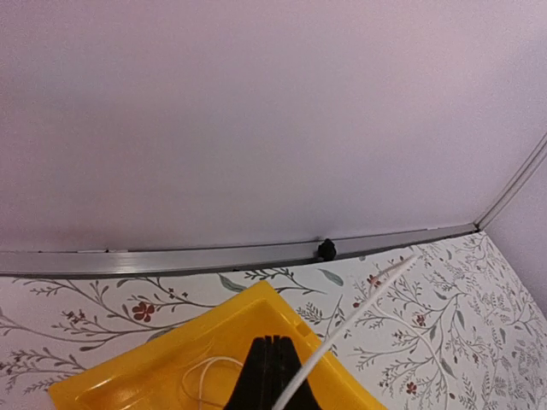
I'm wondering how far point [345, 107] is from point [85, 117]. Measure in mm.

~180 mm

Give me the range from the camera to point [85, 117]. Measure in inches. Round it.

Its depth is about 6 in.

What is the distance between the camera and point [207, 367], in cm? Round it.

17 cm from the camera.

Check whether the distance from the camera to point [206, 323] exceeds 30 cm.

no

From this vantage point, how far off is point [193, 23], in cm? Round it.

Approximately 13 cm.

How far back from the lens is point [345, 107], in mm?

Maybe 209 mm.

